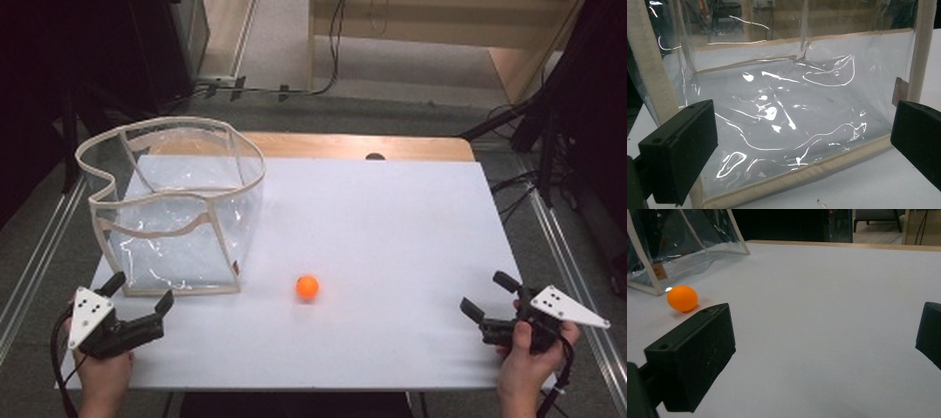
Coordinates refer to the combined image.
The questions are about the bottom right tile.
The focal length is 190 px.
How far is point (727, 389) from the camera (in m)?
0.165
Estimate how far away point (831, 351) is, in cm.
18.7
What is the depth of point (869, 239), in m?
3.192
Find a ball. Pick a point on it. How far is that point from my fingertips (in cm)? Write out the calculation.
Where the fingertips would meet: at (826, 327), depth ≈ 11.2 cm
Ball: at (682, 297), depth ≈ 27.9 cm
Forward = object depth − fingertip depth = 27.9 − 11.2 = 16.7 cm
Right of the fingertips ≈ -20.0 cm
Down from the fingertips ≈ -3.2 cm
Distance = √(forward² + right² + down²) = √(16.7² + (-20.0)² + (-3.2)²) = 26.3 cm
